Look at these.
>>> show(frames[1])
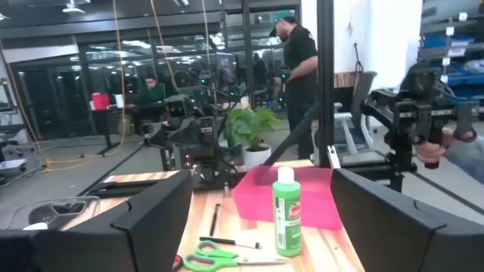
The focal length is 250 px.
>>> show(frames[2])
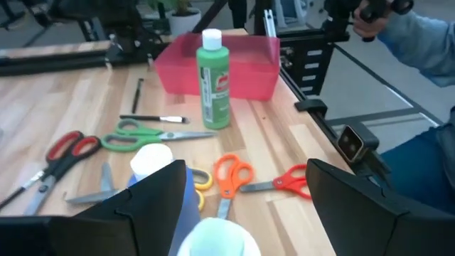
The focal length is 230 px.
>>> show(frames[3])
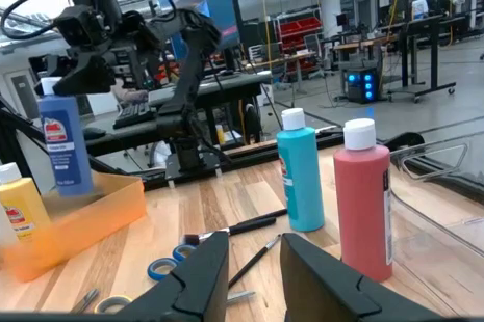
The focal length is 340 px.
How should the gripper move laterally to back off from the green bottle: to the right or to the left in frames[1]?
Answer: Left.
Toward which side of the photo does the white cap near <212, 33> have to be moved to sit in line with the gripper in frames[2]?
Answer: Right.
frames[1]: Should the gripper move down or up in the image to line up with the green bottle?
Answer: Down.
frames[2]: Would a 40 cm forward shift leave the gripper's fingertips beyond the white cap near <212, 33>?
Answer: Yes.
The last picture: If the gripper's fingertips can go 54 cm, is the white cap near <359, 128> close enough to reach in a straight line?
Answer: Yes.
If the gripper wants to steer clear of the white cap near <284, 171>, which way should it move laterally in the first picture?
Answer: Left.
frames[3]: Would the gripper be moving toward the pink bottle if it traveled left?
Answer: No.
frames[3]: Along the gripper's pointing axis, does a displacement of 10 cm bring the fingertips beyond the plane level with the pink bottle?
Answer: No.
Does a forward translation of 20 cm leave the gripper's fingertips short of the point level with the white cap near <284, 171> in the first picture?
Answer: Yes.
